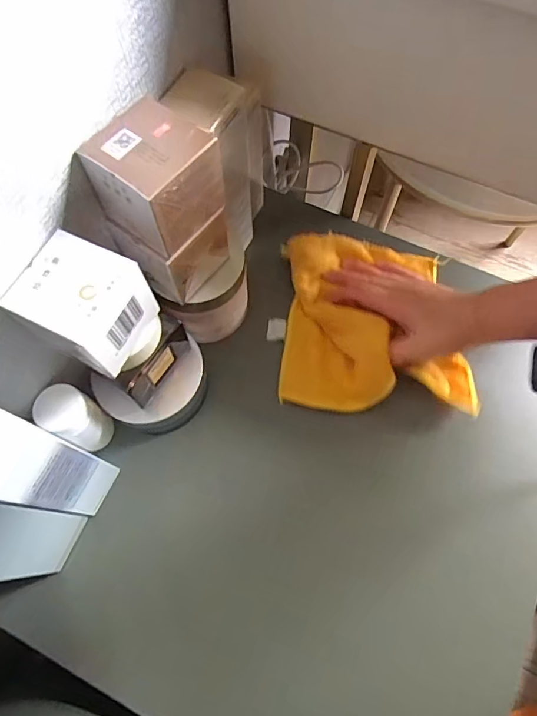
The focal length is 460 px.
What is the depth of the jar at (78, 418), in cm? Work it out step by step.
Edge pixels: (36, 397), (112, 436)
Actual size ≈ 7.0 cm
Size in pixels = sqrt((112 - 36)^2 + (436 - 397)^2) = 85 px
Distance = focal length * actual size / size in pixels = 460 * 7.0 / 85 = 37.9 cm
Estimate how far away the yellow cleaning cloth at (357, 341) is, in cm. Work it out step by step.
Edge pixels: (278, 383), (475, 383)
Actual size ≈ 18.6 cm
Size in pixels = 475 - 278 = 197 px
Distance = focal length * actual size / size in pixels = 460 * 18.6 / 197 = 43.4 cm
